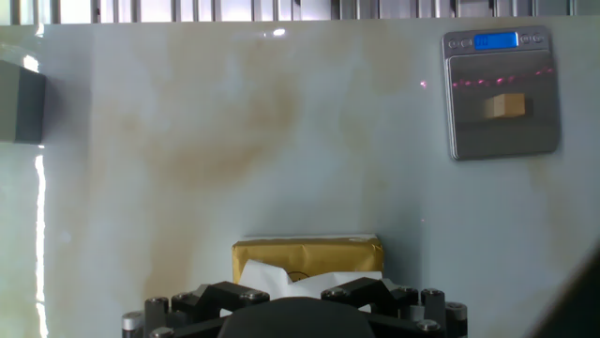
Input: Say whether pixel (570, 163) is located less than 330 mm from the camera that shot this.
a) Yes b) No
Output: b)
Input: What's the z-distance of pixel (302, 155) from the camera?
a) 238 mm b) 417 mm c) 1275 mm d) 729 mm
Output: b)
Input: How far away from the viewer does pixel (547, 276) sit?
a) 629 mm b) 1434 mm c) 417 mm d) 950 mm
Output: c)
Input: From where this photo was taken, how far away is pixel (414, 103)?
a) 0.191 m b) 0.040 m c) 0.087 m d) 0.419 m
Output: d)
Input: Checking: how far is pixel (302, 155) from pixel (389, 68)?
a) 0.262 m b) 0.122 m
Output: b)
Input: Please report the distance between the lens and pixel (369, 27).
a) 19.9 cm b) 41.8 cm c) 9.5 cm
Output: b)
